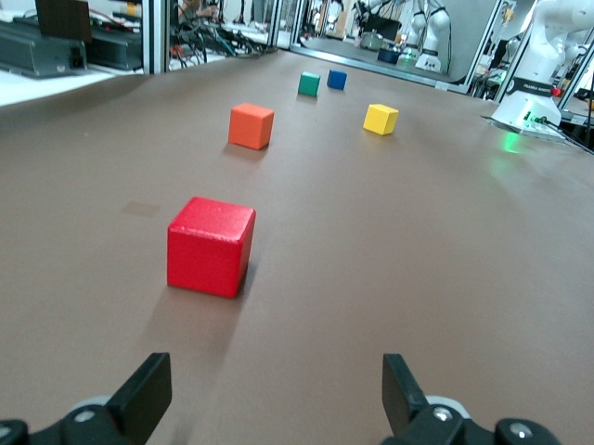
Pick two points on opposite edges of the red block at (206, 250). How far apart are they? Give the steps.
True span ~ 6.4 cm
Edge pixels: (198, 290), (217, 201)
Span in pixels = sqrt((217 - 198)**2 + (290 - 201)**2) = 91 px
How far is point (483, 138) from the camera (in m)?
0.937
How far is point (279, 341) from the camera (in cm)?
22.8
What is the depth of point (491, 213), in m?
0.489
